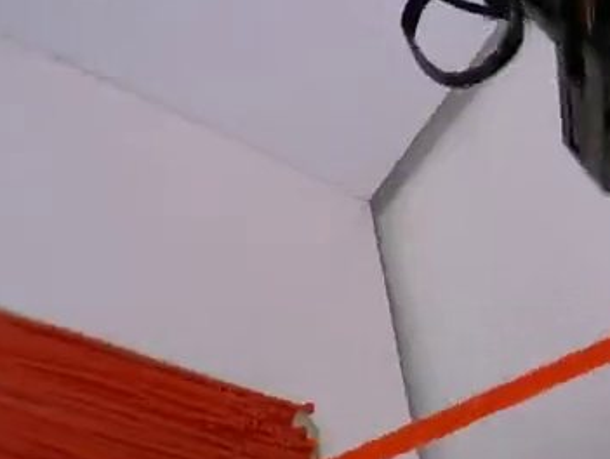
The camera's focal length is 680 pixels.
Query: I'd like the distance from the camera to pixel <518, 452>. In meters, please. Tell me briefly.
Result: Looks like 0.559 m.
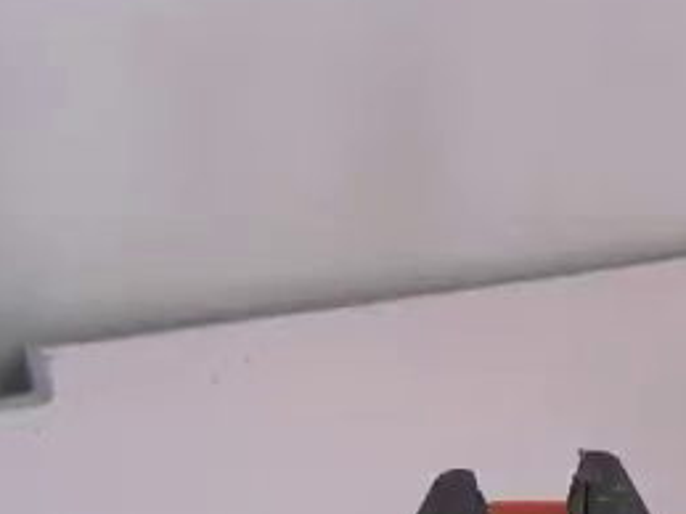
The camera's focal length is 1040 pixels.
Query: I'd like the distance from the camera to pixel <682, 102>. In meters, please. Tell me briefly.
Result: Looks like 0.640 m.
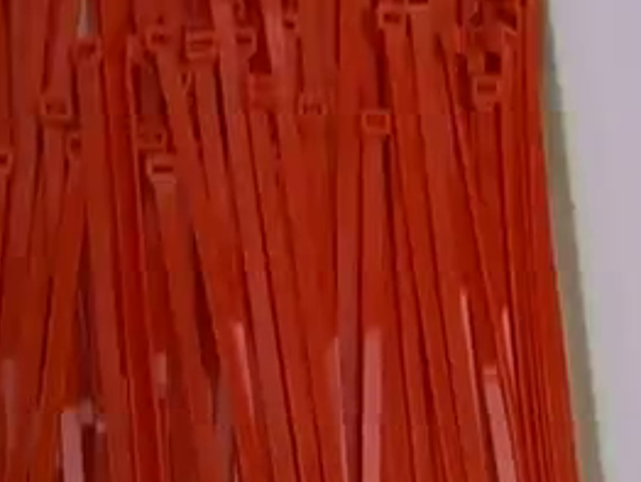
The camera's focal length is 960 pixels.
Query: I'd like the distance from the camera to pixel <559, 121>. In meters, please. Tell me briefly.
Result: Looks like 0.309 m.
